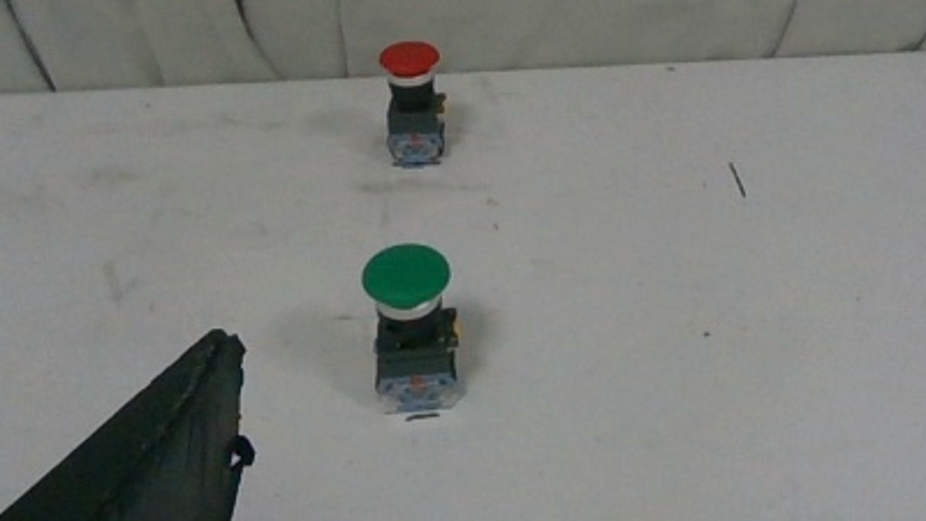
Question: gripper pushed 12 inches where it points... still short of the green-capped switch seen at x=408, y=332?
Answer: nope

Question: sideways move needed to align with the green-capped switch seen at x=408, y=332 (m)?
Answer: left 0.05 metres

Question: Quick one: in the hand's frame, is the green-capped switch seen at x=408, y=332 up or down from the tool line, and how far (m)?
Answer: down 0.21 metres

